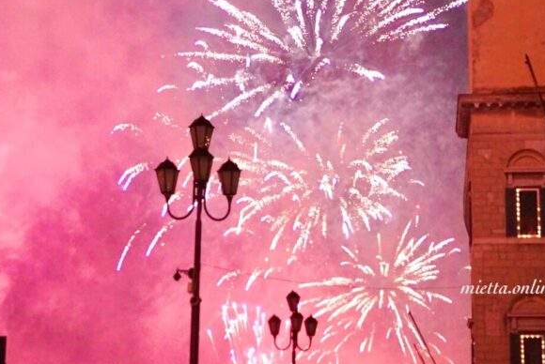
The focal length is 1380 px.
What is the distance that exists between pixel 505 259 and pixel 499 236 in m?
0.85

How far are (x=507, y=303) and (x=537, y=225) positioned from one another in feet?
9.55

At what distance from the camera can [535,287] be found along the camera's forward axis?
4677cm

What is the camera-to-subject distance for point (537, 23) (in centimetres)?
4904

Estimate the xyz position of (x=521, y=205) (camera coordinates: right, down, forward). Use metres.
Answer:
(8.51, 0.82, 47.56)

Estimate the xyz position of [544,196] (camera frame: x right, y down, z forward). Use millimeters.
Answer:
(9305, 500, 47529)

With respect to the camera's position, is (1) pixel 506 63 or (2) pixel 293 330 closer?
(2) pixel 293 330

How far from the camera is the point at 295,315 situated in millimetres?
31462

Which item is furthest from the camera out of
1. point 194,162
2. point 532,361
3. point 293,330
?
point 532,361

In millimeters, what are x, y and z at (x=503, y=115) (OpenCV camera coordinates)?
(8037, -2309, 48374)

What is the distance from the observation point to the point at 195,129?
67.7ft

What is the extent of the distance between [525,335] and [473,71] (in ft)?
31.1

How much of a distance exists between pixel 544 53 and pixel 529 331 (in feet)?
32.2

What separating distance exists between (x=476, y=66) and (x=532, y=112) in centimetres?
257

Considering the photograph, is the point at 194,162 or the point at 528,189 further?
the point at 528,189

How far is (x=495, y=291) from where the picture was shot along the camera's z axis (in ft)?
154

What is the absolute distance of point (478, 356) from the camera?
4668cm

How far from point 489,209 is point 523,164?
2.06 m

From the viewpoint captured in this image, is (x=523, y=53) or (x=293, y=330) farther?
(x=523, y=53)

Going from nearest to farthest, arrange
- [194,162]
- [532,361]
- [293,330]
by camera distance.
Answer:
1. [194,162]
2. [293,330]
3. [532,361]

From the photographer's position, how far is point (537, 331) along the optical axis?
4667cm

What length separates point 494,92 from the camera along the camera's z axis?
159 feet

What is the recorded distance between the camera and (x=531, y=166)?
157 feet
